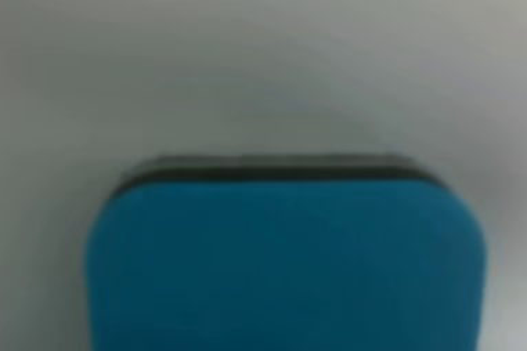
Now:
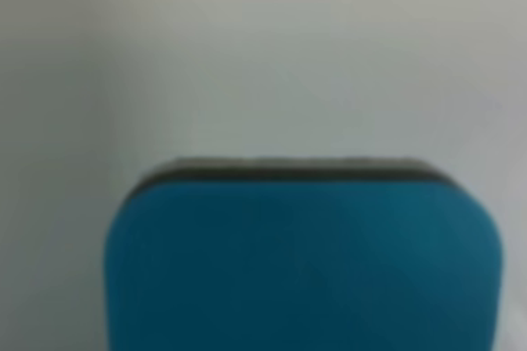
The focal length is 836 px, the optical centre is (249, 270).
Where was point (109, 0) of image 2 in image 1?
out of view
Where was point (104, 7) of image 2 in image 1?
out of view
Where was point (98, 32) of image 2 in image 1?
out of view
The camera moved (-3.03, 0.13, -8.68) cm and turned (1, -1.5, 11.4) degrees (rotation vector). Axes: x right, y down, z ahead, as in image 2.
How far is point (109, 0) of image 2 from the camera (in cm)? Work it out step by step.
Same point in image 1: out of view, so can't triangulate
Depth ~ 19.5 cm
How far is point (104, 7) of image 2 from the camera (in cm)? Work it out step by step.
Same point in image 1: out of view, so can't triangulate
Depth ~ 19.5 cm
